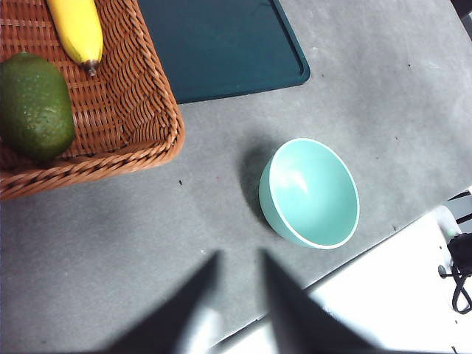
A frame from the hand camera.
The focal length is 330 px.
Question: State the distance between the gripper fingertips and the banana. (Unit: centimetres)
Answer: 26.5

